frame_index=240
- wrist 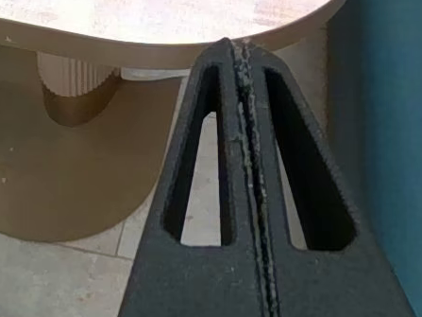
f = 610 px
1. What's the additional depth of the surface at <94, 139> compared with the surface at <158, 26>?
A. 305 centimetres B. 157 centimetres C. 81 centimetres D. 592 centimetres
C. 81 centimetres
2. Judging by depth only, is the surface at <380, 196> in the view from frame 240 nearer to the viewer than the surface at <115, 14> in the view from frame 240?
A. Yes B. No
B. No
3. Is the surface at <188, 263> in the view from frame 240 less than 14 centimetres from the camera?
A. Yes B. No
A. Yes
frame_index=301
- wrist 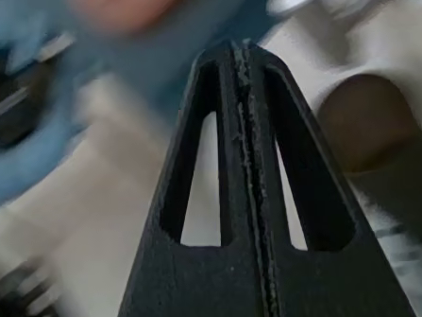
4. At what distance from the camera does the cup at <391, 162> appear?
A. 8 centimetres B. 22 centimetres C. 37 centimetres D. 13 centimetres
C. 37 centimetres
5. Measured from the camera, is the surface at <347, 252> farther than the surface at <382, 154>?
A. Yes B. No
B. No
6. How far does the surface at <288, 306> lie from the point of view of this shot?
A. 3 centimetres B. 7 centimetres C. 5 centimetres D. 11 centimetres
B. 7 centimetres
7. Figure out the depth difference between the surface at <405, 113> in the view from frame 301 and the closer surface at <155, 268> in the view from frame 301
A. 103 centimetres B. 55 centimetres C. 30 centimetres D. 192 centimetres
C. 30 centimetres
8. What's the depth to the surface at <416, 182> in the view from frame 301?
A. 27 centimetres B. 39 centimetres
B. 39 centimetres
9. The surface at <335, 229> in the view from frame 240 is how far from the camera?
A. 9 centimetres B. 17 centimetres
A. 9 centimetres
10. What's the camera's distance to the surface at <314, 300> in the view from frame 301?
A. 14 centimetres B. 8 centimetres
B. 8 centimetres
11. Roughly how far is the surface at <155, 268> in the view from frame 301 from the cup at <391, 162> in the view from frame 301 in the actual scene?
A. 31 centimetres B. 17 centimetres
A. 31 centimetres
